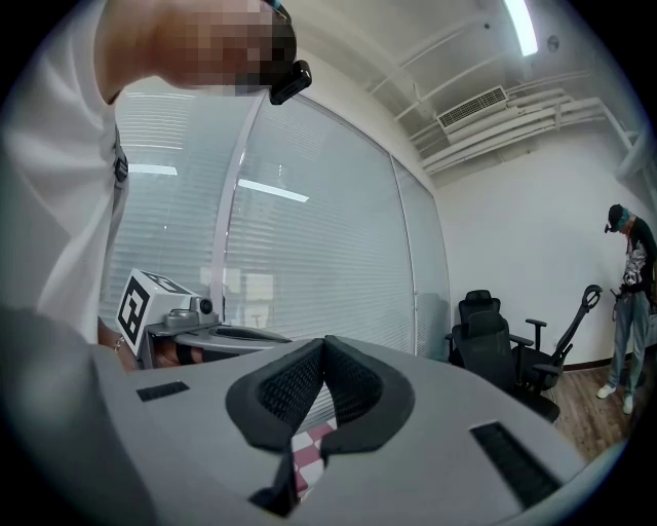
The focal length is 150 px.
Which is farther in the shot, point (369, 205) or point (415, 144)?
point (415, 144)

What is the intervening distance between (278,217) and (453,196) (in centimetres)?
229.6

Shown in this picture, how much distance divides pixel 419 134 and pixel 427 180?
0.666 m

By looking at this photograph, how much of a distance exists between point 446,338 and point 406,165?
5.916 ft

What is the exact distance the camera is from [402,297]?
0.873 meters

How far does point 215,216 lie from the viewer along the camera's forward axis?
383 mm

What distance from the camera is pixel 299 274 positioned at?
1.691ft

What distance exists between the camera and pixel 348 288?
0.634 meters

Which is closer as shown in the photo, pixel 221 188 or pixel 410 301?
pixel 221 188

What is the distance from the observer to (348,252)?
0.665 metres

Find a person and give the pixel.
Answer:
(629, 299)

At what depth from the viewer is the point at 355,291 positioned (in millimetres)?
655

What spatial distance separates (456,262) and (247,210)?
2190 mm

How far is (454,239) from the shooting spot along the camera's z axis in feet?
5.420

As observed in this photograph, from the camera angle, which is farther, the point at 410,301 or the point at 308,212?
the point at 410,301

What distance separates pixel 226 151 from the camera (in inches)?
16.36

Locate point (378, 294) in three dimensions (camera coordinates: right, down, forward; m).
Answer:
(0.245, 0.169, 0.739)

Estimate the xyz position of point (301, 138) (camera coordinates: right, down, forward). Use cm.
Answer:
(-12.9, -57.5, 61.6)
